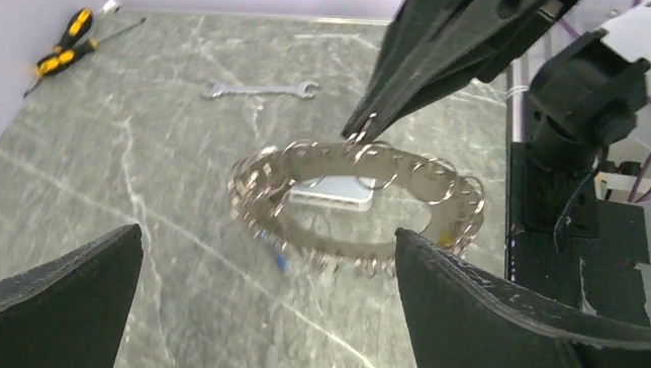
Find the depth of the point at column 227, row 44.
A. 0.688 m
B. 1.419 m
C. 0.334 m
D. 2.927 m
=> A
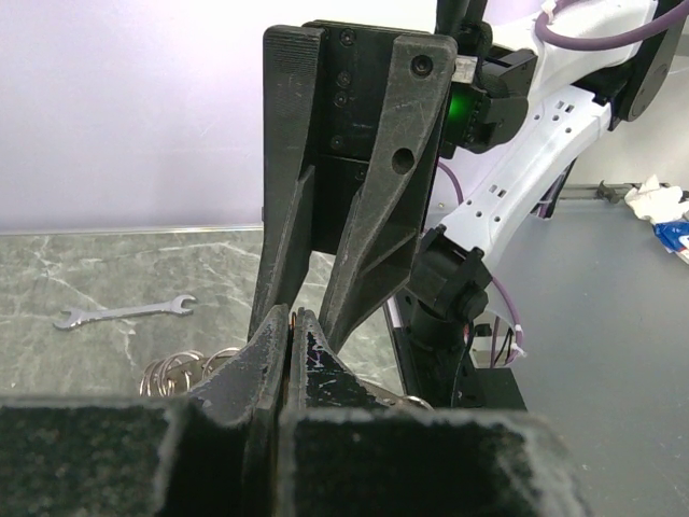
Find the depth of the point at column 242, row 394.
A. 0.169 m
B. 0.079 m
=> B
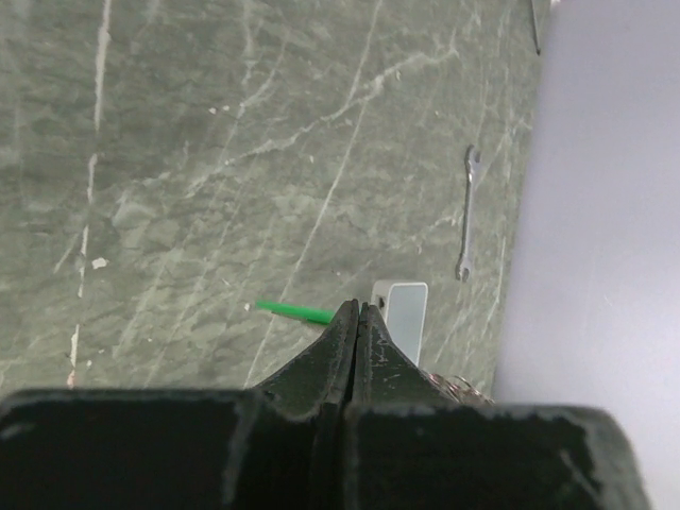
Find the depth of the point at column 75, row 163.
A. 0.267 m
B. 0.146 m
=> A
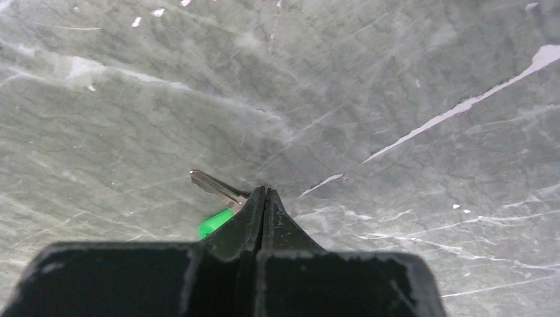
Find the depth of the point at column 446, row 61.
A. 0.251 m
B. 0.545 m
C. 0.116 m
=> C
